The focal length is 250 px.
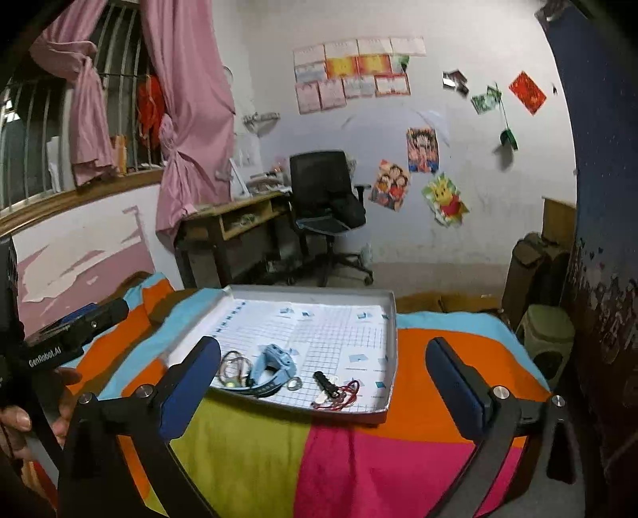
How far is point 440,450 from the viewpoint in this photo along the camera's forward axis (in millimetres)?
197

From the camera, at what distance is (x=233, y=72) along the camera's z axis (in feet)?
4.967

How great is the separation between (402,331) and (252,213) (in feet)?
4.012

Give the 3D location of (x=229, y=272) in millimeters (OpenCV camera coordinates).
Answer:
(-459, 19, 1180)

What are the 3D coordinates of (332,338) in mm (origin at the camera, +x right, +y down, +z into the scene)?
(19, 110, 374)

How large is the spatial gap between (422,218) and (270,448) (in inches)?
78.01

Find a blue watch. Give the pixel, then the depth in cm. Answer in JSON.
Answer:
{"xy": [275, 365], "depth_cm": 30.7}

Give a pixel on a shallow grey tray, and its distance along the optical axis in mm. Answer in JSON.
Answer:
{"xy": [393, 319], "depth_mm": 374}

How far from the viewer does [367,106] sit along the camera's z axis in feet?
5.396

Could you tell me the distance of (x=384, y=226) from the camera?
79.03 inches

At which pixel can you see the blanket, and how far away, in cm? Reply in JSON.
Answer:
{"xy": [359, 466], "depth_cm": 20.1}

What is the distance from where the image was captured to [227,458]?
0.229 meters

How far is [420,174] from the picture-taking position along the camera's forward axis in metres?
1.749

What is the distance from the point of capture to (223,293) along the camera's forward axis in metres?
0.495

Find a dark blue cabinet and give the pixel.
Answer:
(606,199)

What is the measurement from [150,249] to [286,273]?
121.3 centimetres

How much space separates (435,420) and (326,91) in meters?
2.213

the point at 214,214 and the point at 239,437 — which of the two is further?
the point at 214,214

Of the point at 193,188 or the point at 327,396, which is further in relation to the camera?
the point at 193,188

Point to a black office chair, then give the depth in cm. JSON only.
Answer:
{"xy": [327, 199], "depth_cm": 161.6}

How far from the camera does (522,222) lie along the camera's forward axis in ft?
5.197

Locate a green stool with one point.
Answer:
(550, 339)

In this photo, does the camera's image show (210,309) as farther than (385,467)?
Yes
